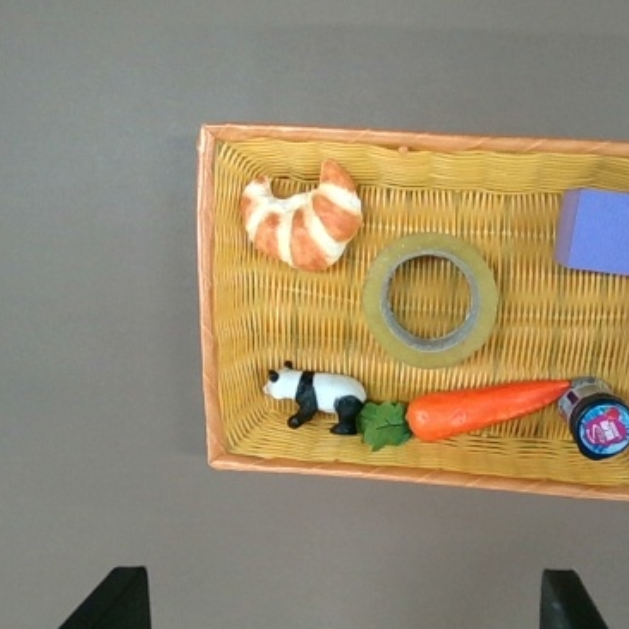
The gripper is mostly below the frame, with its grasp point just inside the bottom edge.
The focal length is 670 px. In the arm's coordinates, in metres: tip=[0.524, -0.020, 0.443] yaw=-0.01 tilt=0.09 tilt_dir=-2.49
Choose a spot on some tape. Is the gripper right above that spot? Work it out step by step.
Tape: at (409, 349)
Where the gripper would land: (410, 359)
Error right in the image ~ 0.000 m
Error up in the image ~ 0.009 m
Image right, in the arm's axes = (cos(yaw), sin(yaw)) = (cos(-0.01), sin(-0.01)) = (1.000, -0.010)
Image up, in the arm's axes = (-sin(yaw), cos(yaw)) = (0.010, 1.000)
Move = error right * image right + error up * image up = 0.000 * (1.000, -0.010) + 0.009 * (0.010, 1.000) = (0.000, 0.009) m
Target = tip + move = (0.524, -0.020) + (0.000, 0.009) = (0.524, -0.011) m
Distance to move = sqrt(0.000**2 + 0.009**2) = 0.009 m
Lined up (within 0.02 m)? 0.009 < 0.02, so yes
